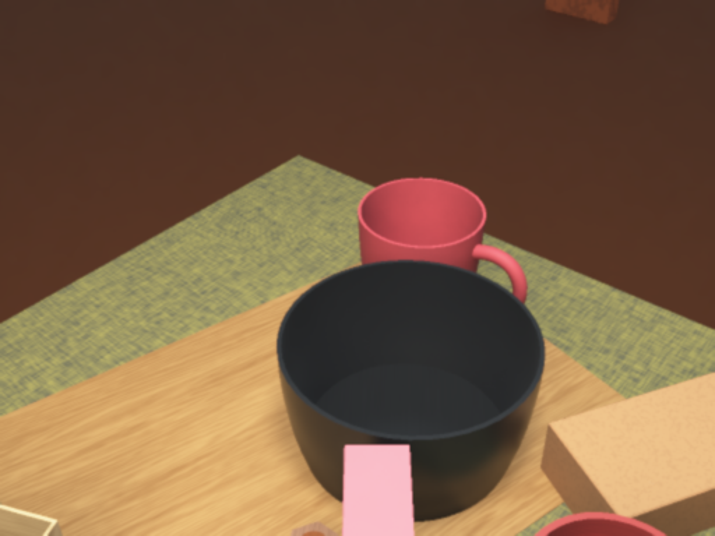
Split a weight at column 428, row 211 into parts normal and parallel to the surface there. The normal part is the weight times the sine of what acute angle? 3°.
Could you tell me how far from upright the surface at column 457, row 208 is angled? 2°.
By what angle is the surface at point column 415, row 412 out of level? 0°.
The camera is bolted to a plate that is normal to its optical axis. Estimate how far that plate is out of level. 53°.
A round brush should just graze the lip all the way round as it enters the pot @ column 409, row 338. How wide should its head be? 14.4 cm.
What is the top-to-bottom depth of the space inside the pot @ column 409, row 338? 7.7 cm.
